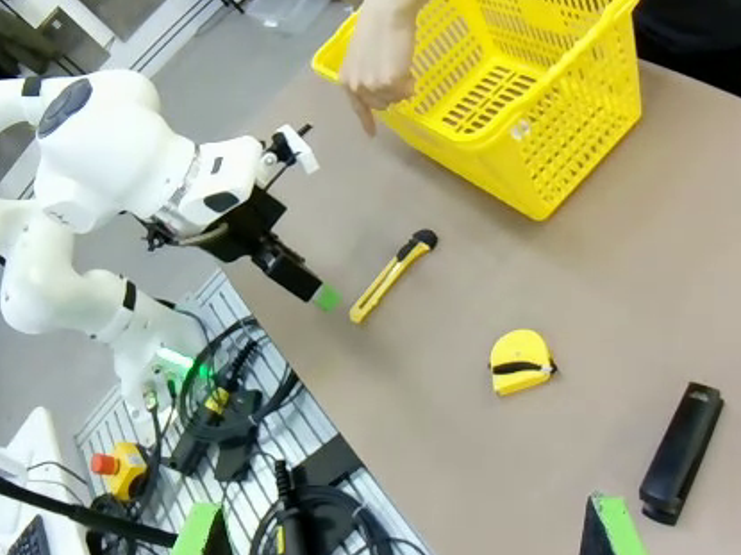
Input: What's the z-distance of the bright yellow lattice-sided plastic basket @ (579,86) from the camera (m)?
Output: 0.594 m.
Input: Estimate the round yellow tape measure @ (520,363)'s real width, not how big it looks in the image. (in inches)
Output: 2.5 in.
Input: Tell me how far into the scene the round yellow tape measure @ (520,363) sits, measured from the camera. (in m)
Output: 0.624 m.
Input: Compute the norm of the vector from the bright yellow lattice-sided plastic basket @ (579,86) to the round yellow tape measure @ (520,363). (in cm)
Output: 27.9 cm.
